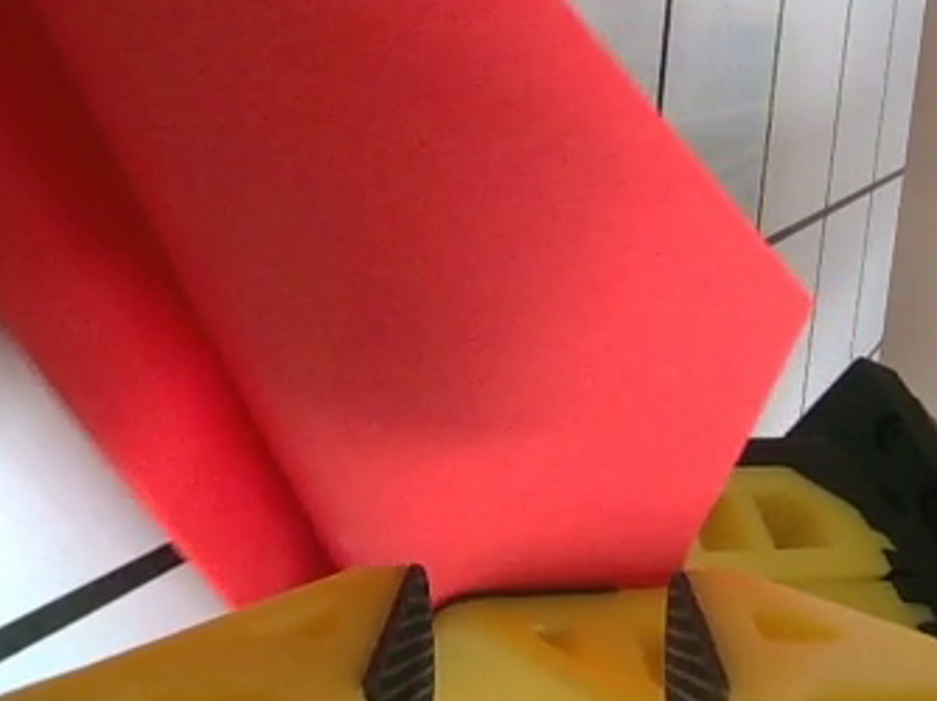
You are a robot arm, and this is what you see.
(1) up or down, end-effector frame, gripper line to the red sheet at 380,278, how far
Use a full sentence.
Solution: Viewed through the wrist-mounted camera, the red sheet at 380,278 is displaced vertically from the gripper's boresight by 24 mm up.
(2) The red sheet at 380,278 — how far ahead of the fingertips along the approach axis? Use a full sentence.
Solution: The forward distance from the fingertips along the gripper's axis to the red sheet at 380,278 is 16 mm.
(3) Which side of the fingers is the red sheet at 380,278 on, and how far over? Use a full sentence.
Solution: The lateral move that lines the hand up with the red sheet at 380,278 is 15 mm left.
